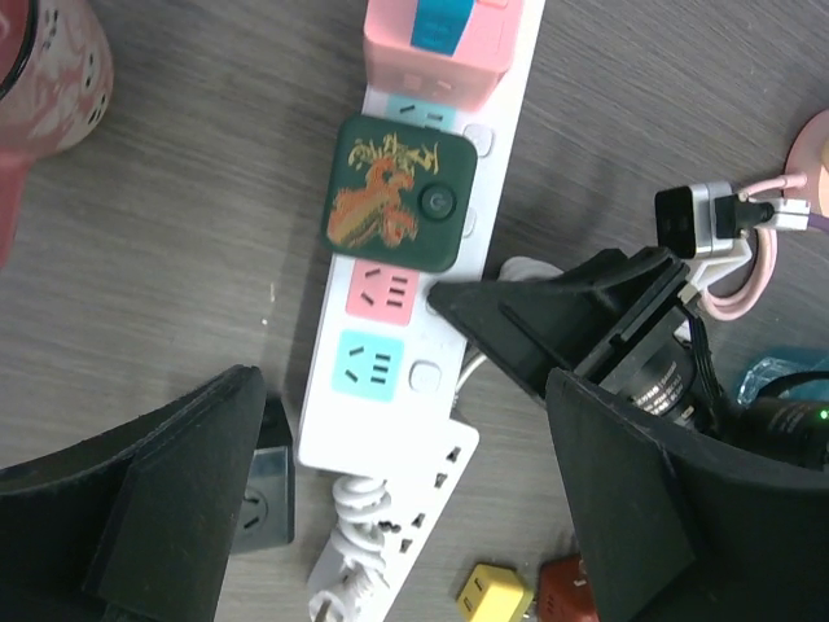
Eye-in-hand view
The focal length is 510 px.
Query: Cutting away the image from the top down, is the strip @ 389,363 gone before the pink adapter @ 433,40?
Result: no
Query: With y growing downward, would a filter keeping objects whose y is greater than the y of the strip @ 389,363 keep the pink adapter @ 433,40?
Result: no
